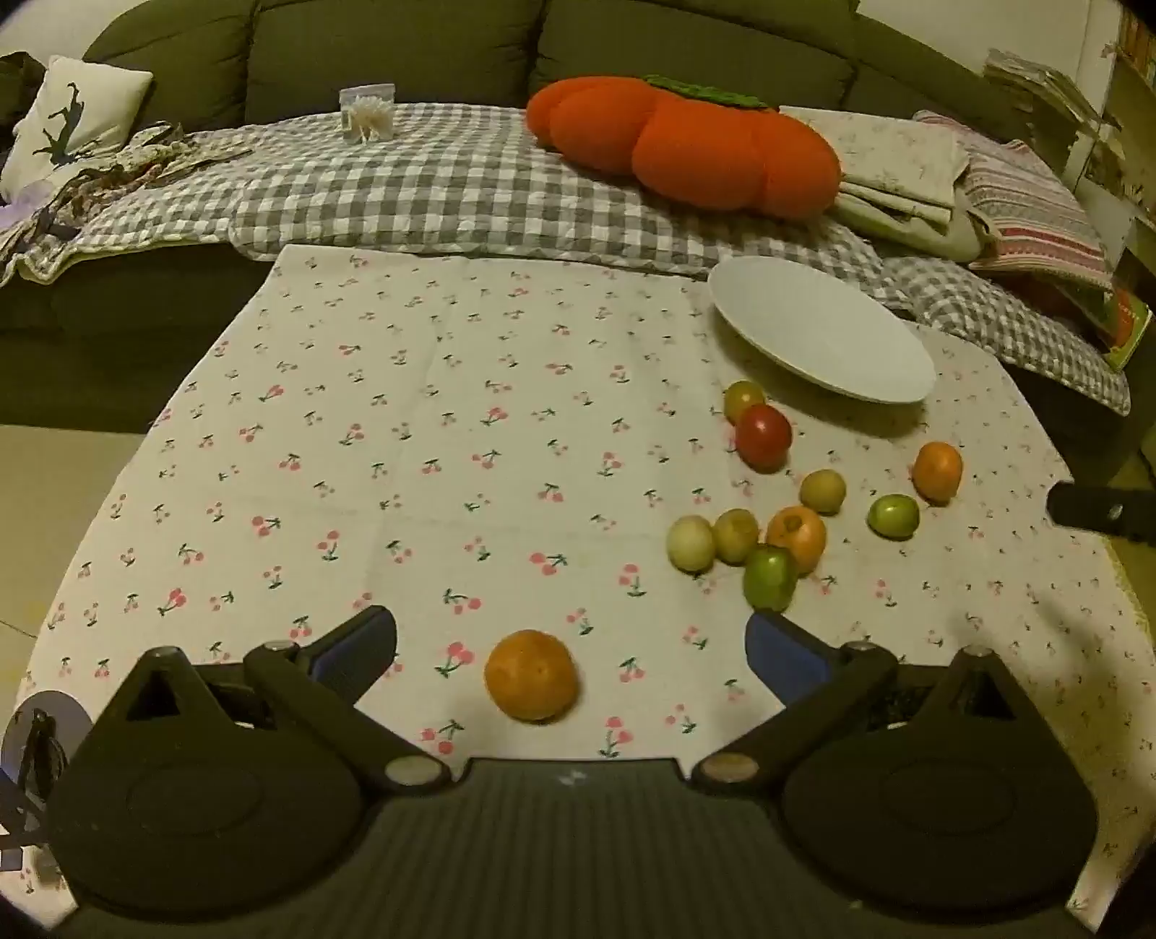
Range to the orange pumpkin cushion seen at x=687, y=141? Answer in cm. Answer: It's roughly 41.0 centimeters from the lens.
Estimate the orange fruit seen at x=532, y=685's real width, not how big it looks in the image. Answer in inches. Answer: Roughly 1.4 inches.
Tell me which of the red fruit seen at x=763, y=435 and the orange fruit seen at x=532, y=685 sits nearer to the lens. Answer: The orange fruit, I think.
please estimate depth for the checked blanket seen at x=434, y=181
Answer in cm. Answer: I'd estimate 44.4 centimeters.
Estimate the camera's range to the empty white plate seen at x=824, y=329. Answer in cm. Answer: 44.8 centimeters from the camera.
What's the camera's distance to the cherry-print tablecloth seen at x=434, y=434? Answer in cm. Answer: It's roughly 31.0 centimeters from the lens.
